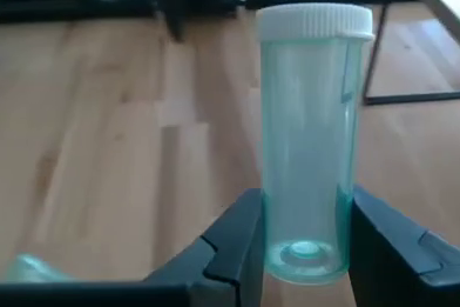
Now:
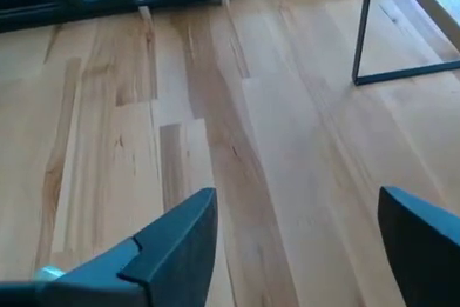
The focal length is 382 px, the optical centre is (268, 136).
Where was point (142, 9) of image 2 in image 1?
[157, 14]
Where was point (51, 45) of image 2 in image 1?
[63, 40]
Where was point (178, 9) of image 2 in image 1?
[194, 18]
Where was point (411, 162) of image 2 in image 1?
[416, 186]
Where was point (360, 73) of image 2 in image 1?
[370, 93]
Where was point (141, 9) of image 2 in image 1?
[156, 14]
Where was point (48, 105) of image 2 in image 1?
[52, 96]
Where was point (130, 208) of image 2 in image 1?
[121, 205]
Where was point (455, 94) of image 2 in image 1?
out of view
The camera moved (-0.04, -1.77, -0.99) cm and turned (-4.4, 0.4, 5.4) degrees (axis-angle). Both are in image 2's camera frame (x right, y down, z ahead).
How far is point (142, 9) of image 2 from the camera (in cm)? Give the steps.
In image 1: (157, 14)
Lens distortion: small
Corrected for the turn = (157, 14) rotated by (4.4, -0.4, -5.4) degrees = (138, -8)
Disparity in y = -8 - 9 = -17 px
Pixels from centre = -8 - 136 = -144 px
Depth = (focal length * move down - pixels from centre * move ahead) / disparity = (382 * (-1.77) - (-144) * (-0.99)) / (-17) = (-676.14 - 142.56) / (-17) = -818.7 / (-17) = 48.2 cm
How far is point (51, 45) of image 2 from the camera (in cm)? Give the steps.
In image 1: (63, 40)
Lens distortion: small
Corrected for the turn = (63, 40) rotated by (4.4, -0.4, -5.4) degrees = (46, 28)
Disparity in y = 28 - 45 = -17 px
Pixels from centre = 28 - 136 = -108 px
Depth = (focal length * move down - pixels from centre * move ahead) / disparity = (382 * (-1.77) - (-108) * (-0.99)) / (-17) = (-676.14 - 106.92) / (-17) = -783.06 / (-17) = 46.1 cm
